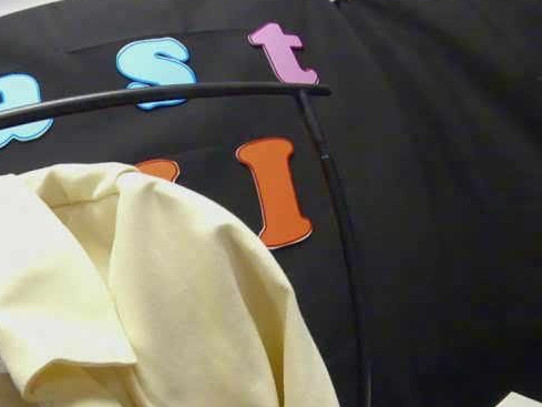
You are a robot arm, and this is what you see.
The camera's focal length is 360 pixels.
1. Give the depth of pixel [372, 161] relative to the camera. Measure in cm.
106.8 centimeters
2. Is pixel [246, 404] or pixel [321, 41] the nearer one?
pixel [246, 404]
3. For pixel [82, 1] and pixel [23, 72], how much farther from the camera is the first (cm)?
10.8 centimeters
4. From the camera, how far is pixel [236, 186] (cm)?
84.1 centimeters
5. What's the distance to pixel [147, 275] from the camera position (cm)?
16.8 centimeters
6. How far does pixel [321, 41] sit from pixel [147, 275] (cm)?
118.4 centimeters
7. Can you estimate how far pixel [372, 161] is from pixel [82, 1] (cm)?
100.8 centimeters
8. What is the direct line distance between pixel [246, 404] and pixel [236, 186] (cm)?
70.1 centimeters
